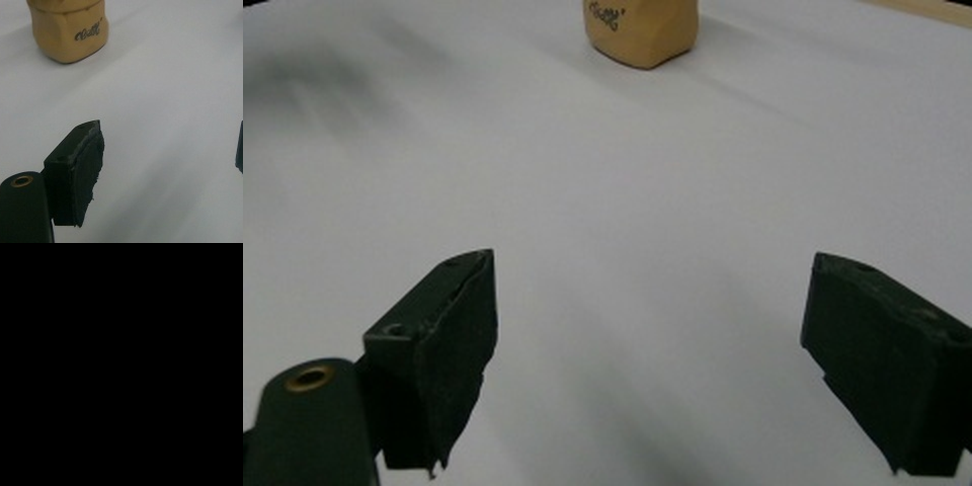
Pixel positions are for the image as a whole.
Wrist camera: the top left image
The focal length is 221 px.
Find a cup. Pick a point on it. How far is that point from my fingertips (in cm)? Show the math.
Where the fingertips would meet: pixel (169, 136), depth: about 11.4 cm
Cup: pixel (68, 30), depth: about 21.9 cm
Forward = object depth - fingertip depth = 21.9 - 11.4 = 10.5 cm
Right of the fingertips: about -9.2 cm
Down from the fingertips: about -9.8 cm
Distance = sqrt(forward^2 + right^2 + down^2) = sqrt(10.5^2 + (-9.2)^2 + (-9.8)^2) = 17.1 cm
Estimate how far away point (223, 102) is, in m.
0.243
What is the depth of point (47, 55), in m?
0.244
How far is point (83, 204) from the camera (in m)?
0.077
